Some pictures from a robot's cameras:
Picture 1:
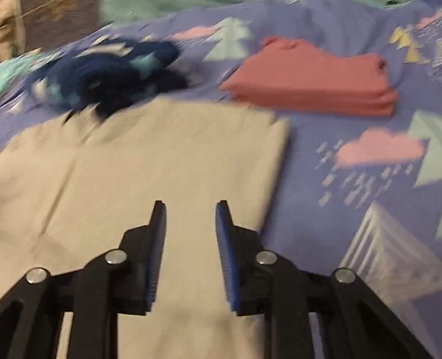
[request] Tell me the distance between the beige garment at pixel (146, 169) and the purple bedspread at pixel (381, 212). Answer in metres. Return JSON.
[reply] {"result_m": 0.216}
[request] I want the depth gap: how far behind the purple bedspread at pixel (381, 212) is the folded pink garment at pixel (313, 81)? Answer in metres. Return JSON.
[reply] {"result_m": 0.089}
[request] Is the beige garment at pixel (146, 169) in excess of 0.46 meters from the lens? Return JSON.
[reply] {"result": false}
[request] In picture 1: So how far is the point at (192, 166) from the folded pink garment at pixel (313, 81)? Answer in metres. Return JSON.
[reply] {"result_m": 0.163}
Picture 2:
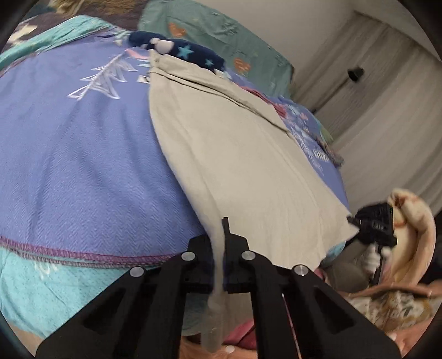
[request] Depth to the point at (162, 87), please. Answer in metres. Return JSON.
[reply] {"result_m": 0.220}
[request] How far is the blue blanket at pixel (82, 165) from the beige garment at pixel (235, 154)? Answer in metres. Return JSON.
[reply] {"result_m": 0.167}
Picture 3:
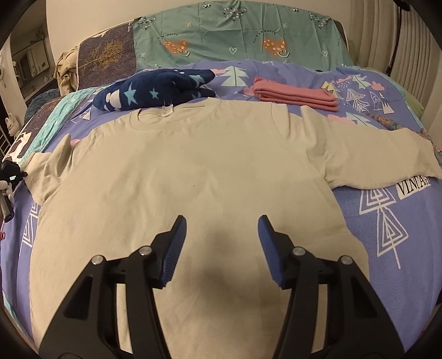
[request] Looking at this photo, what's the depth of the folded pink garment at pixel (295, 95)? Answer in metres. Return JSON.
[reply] {"result_m": 0.305}
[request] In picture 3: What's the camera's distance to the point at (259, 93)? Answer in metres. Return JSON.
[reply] {"result_m": 0.323}
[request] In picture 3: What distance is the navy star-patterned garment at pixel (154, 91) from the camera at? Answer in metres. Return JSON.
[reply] {"result_m": 0.307}
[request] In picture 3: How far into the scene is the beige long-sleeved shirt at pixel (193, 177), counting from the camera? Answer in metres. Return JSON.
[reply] {"result_m": 0.197}
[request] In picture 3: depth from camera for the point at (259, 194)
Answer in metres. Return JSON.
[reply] {"result_m": 0.175}
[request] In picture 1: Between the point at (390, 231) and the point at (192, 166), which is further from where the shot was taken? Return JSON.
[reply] {"result": "point at (192, 166)"}
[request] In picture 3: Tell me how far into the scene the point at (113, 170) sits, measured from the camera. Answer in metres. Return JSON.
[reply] {"result_m": 0.212}
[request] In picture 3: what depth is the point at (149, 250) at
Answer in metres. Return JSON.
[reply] {"result_m": 0.072}
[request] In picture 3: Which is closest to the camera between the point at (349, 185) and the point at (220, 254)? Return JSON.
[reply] {"result": "point at (220, 254)"}
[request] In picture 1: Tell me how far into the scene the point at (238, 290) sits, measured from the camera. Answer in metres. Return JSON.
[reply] {"result_m": 0.076}
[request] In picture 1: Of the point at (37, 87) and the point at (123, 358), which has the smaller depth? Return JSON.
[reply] {"result": "point at (123, 358)"}
